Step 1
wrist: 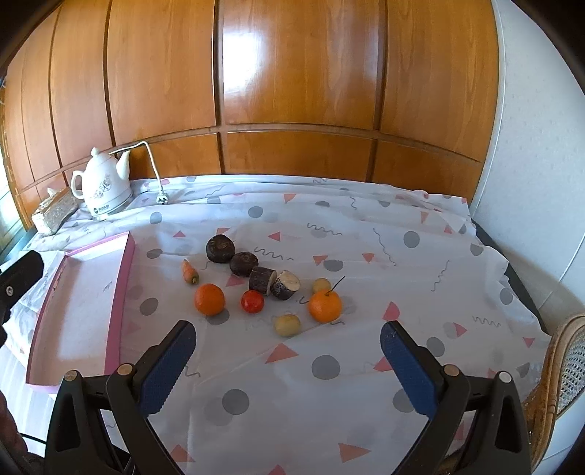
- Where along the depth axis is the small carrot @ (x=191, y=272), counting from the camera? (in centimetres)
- Roughly 30 cm.
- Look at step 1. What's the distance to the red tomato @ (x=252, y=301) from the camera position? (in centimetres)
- The red tomato @ (x=252, y=301) sits about 27 cm away.
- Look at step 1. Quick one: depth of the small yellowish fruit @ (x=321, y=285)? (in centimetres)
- Its depth is about 29 cm.
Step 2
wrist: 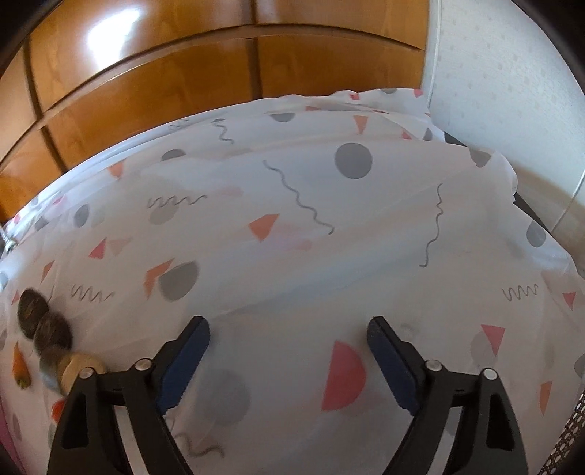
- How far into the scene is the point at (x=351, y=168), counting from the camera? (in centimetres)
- Roughly 17 cm.
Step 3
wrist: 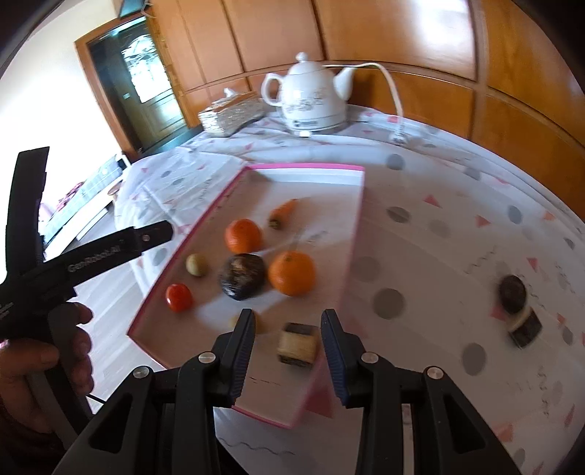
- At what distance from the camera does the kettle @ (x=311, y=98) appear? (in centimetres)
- 38 cm, roughly.
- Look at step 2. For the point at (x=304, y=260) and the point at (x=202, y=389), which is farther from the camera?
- The point at (x=304, y=260) is further away.
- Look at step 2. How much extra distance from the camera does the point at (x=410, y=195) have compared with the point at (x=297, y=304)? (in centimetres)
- My estimate is 4 cm.
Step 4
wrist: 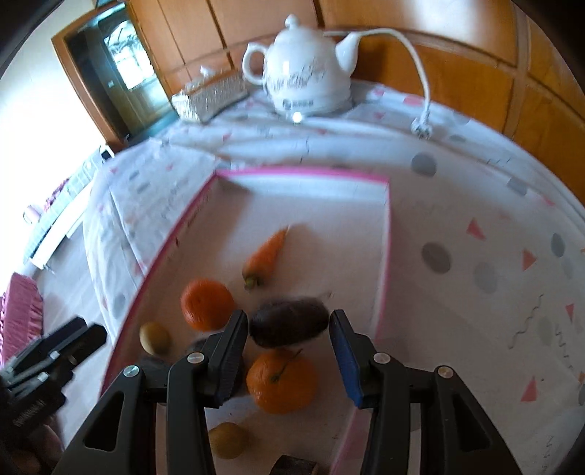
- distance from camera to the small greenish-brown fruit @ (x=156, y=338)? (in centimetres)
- It's roughly 15 cm from the lens.
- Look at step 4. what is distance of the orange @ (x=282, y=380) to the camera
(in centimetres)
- I'd say 10 cm.
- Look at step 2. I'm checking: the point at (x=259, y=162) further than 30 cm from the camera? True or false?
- false
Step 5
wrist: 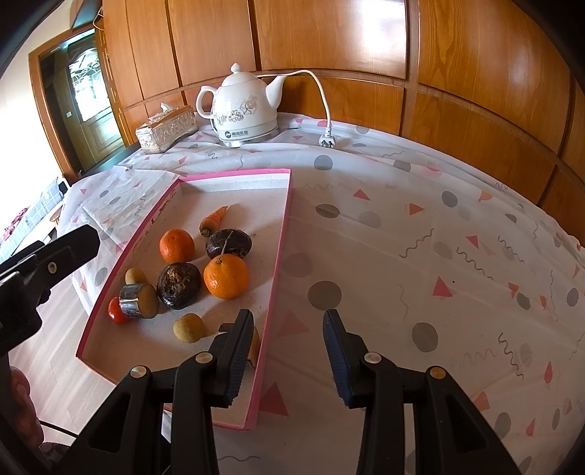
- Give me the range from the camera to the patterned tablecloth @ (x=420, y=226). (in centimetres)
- Estimated at 26 cm.
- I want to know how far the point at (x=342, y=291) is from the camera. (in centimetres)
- The point at (x=342, y=291) sits about 20 cm away.
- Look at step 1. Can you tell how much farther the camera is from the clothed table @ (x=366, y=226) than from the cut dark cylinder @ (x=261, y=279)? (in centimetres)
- I'd say 12 cm.
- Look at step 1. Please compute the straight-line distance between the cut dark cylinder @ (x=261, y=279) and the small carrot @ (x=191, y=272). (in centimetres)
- 11 cm
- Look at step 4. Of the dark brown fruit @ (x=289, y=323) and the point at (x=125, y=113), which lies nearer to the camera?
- Going with the dark brown fruit @ (x=289, y=323).
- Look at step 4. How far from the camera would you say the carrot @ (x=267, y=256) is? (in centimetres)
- The depth is 17 cm.
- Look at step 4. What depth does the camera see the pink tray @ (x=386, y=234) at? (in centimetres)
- Looks like 15 cm.
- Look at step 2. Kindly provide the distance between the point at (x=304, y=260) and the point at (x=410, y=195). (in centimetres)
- Straight line: 11 cm.
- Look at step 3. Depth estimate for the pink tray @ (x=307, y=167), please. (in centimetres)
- It's roughly 30 cm from the lens.
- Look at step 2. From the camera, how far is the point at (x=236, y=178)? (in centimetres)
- It's 19 cm away.
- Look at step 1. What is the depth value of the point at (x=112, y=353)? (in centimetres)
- It's roughly 18 cm from the lens.
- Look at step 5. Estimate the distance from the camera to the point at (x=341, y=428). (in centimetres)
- 13 cm from the camera.
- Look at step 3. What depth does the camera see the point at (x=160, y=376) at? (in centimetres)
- That's 7 cm.
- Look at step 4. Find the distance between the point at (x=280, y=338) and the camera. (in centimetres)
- I'd say 11 cm.
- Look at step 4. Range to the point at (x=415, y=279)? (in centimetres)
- Roughly 15 cm from the viewpoint.
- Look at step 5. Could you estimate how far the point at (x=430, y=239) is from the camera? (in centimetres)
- I'd say 24 cm.
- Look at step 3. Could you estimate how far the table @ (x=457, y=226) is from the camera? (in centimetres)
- About 22 cm.
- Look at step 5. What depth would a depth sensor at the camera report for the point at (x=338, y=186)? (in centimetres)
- 31 cm.
